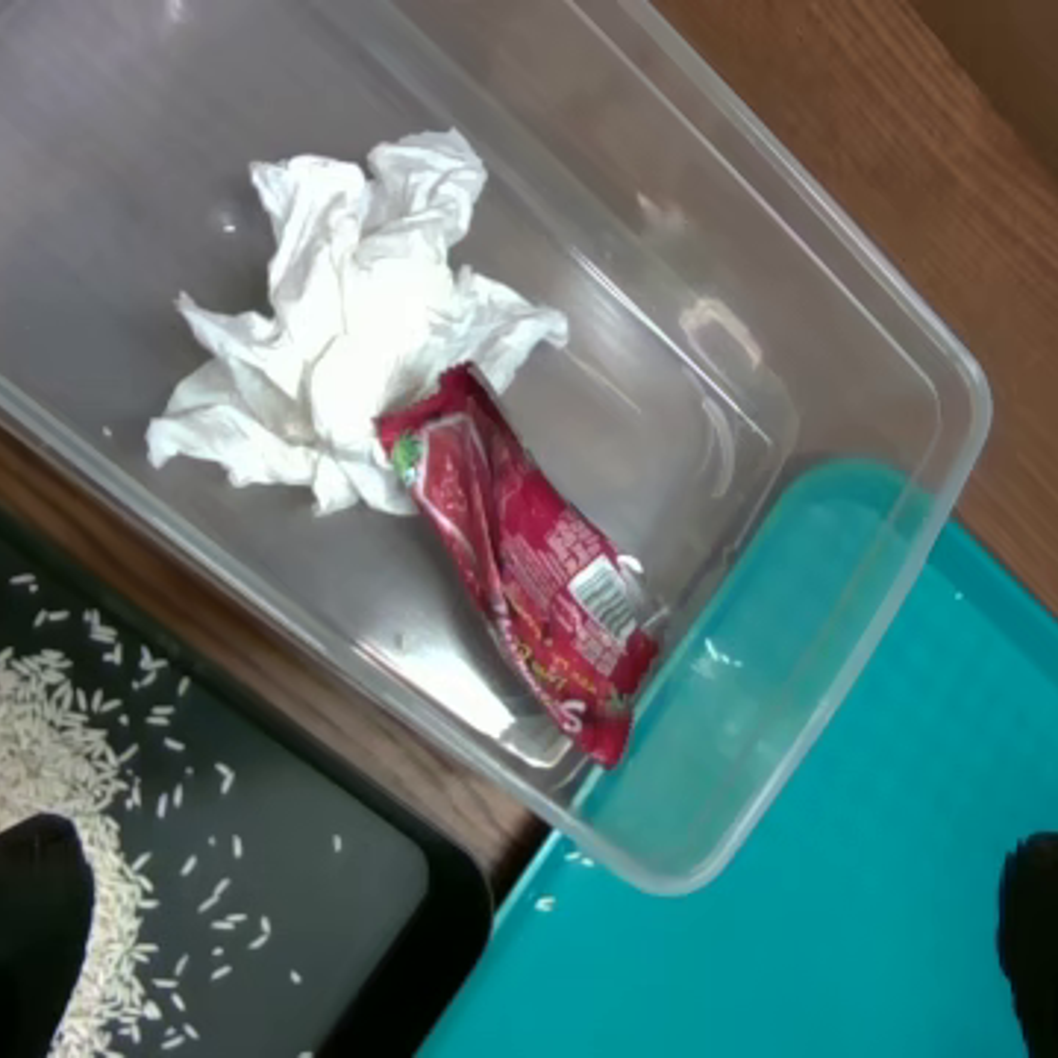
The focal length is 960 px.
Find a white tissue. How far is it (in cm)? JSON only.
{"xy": [380, 318], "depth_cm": 27.5}
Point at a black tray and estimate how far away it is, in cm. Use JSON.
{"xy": [374, 906], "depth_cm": 31.7}
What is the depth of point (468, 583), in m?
0.294
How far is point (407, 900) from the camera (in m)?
0.320
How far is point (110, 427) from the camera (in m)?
0.295
